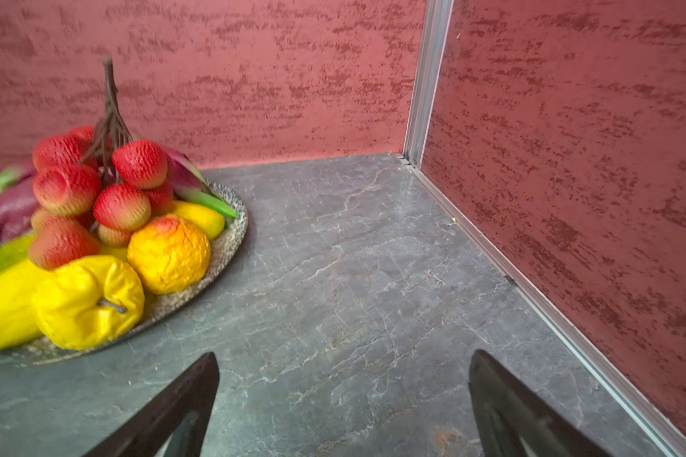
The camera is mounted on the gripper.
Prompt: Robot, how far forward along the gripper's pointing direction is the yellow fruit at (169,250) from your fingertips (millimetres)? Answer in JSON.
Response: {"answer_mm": 129}

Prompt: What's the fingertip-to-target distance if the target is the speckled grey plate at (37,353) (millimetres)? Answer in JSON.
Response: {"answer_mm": 266}

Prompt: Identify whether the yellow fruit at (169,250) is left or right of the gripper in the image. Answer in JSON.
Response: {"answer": "left"}

